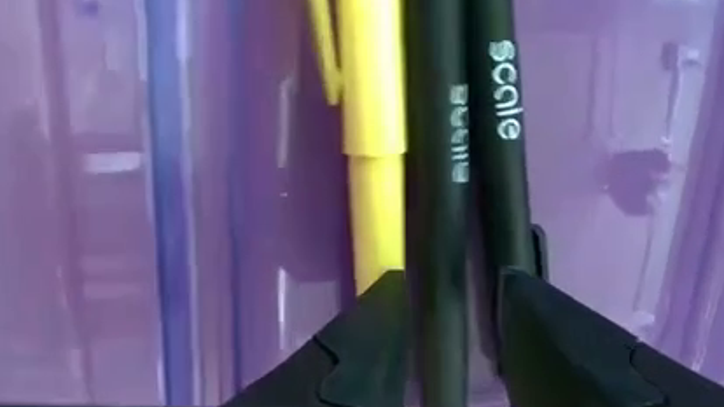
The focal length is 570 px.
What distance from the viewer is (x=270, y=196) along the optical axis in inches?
4.08

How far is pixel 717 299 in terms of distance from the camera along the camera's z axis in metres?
0.12

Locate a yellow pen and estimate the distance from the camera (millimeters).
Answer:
[368,82], 92 millimeters

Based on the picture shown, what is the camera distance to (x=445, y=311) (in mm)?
105

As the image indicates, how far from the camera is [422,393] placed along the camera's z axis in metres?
0.11

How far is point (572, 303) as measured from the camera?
0.282 ft

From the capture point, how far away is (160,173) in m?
0.10

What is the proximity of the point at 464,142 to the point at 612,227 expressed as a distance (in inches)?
1.62

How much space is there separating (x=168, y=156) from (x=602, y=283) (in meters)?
0.09

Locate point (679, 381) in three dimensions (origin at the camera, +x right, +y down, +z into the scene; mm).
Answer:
(36, 20, 62)

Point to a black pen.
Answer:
[434,224]

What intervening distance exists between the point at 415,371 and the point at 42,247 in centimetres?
7.1

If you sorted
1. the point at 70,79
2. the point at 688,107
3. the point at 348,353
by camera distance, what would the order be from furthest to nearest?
the point at 688,107 > the point at 70,79 > the point at 348,353

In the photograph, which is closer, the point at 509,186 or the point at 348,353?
the point at 348,353

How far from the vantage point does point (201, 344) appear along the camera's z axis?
0.11 metres

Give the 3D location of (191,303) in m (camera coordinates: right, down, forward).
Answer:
(-0.032, 0.018, 0.106)

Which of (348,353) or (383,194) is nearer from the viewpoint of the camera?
(348,353)

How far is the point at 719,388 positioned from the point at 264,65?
80 mm

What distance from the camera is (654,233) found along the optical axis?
0.12 metres
